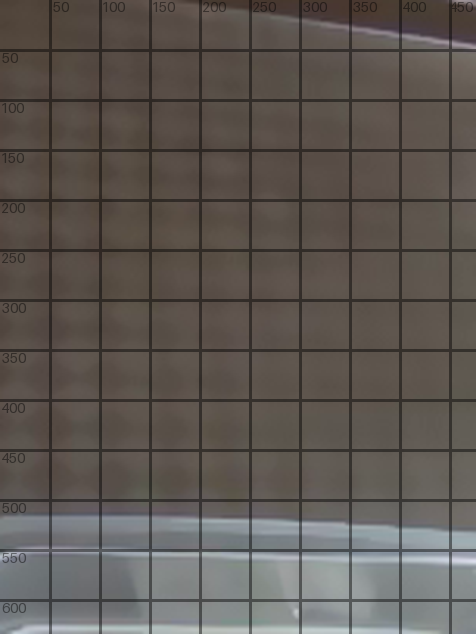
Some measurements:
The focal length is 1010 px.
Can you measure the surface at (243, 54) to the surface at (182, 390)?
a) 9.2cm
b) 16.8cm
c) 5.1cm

b

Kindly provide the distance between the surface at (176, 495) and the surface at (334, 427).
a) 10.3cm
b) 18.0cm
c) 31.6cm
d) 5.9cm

d

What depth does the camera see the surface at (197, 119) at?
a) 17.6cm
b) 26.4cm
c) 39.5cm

c

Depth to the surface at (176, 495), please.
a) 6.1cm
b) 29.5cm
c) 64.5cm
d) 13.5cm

b

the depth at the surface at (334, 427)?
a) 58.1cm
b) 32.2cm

b

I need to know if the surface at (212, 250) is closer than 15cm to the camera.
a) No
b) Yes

a

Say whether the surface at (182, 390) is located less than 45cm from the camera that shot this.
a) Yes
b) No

a

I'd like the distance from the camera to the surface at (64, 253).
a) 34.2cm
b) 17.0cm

a

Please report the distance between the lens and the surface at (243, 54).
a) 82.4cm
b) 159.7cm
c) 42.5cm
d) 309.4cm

c

